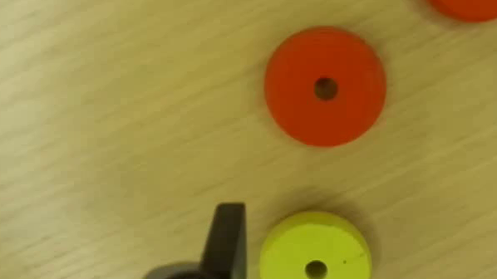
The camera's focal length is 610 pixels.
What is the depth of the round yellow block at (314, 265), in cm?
19.4
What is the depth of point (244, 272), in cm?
14.3
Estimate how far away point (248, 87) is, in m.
0.19
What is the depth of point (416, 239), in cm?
20.7
